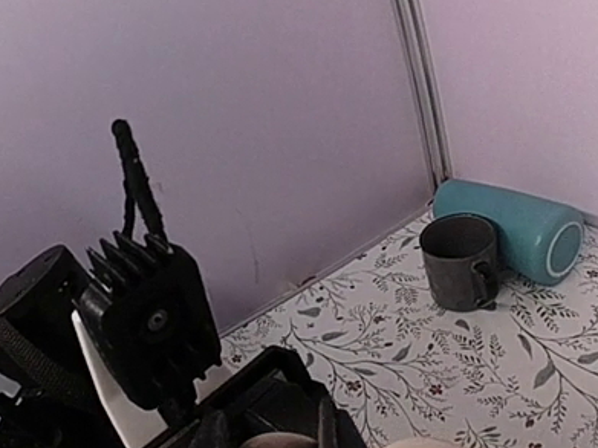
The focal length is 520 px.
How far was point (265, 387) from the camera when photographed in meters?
0.192

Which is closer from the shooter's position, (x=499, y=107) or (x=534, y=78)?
(x=534, y=78)

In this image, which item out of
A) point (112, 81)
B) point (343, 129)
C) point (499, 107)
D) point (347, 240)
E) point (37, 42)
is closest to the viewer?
point (37, 42)

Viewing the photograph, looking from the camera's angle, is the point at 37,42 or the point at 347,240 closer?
the point at 37,42

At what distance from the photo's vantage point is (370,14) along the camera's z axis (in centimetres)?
72.7

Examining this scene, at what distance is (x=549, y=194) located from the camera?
27.49 inches

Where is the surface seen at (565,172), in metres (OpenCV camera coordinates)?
(0.365, -0.063, 0.652)

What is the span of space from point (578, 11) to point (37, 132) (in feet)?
2.142

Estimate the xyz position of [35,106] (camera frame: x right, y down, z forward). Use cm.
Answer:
(-30.7, -13.2, 54.5)

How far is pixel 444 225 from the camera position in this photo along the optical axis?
62.1 cm

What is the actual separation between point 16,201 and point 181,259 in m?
0.525

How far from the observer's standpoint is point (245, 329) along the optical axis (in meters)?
0.689

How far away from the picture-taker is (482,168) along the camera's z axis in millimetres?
799

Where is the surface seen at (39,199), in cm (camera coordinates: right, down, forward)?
(-31.6, -2.4, 58.2)

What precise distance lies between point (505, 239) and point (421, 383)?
0.636 feet

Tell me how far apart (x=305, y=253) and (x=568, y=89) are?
44.9cm

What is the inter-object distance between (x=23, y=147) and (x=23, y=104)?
5.1 cm

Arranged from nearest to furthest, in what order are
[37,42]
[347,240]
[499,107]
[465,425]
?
[465,425]
[37,42]
[499,107]
[347,240]

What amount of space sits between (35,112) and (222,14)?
264 mm

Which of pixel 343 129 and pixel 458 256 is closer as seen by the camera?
pixel 458 256

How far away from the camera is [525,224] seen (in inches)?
22.16

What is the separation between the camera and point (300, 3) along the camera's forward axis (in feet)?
2.191

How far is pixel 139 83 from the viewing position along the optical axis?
0.599m
